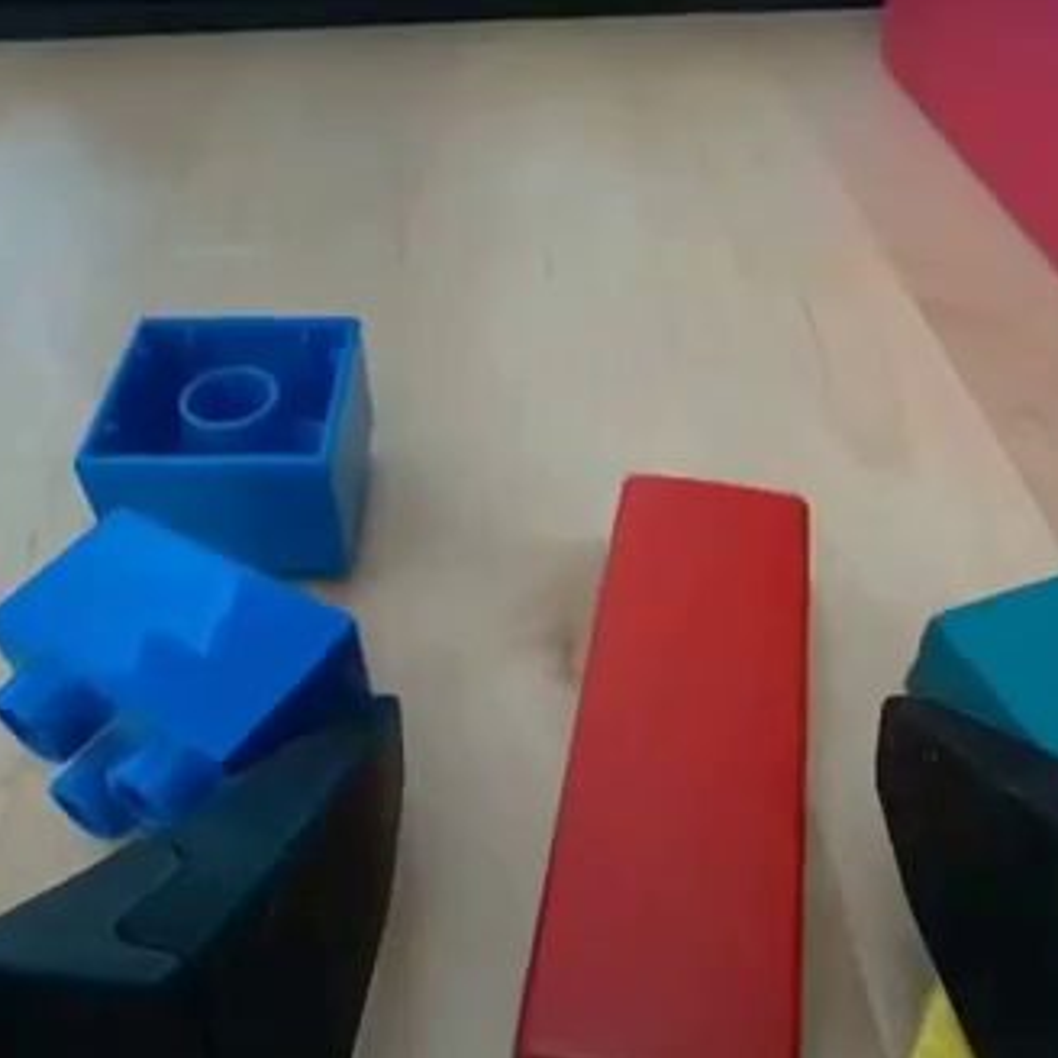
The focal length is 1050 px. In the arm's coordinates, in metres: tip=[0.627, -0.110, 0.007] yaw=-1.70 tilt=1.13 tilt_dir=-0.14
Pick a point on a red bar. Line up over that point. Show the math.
Red bar: at (675, 788)
Going straight down, the gripper lands at: (637, 760)
Gap right in the image ≈ 0.003 m
Gap up in the image ≈ -0.004 m
Image right, in the arm's axes = (cos(yaw), sin(yaw)) = (cos(-1.70), sin(-1.70)) = (-0.129, -0.992)
Image up, in the arm's axes = (-sin(yaw), cos(yaw)) = (0.992, -0.129)
Move = gap right * image right + gap up * image up = 0.003 * (-0.129, -0.992) + (-0.004) * (0.992, -0.129) = (-0.004, -0.002) m
Target = tip + move = (0.627, -0.110) + (-0.004, -0.002) = (0.623, -0.112) m
Distance to move = sqrt((-0.004)^2 + (-0.002)^2) = 0.004 m
Lined up before the move (within 0.02 m)? 0.004 < 0.02, so yes
